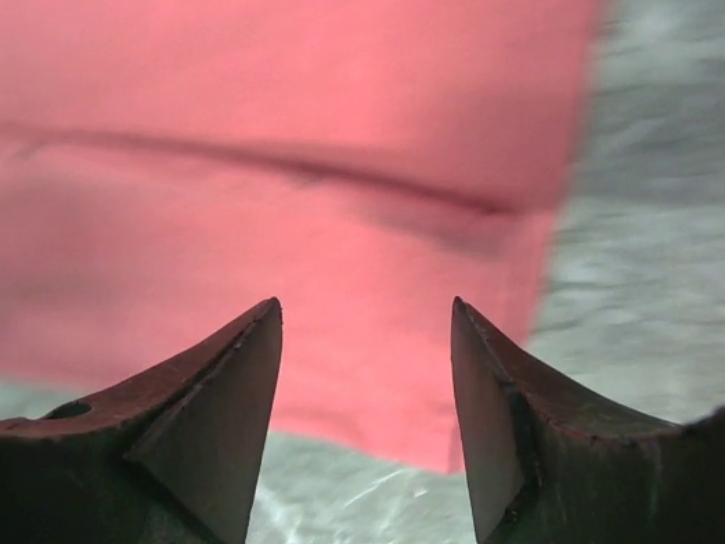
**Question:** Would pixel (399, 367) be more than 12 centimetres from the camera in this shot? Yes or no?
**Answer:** yes

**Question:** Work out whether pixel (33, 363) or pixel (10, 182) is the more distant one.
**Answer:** pixel (33, 363)

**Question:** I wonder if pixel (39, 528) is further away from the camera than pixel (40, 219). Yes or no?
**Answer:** no

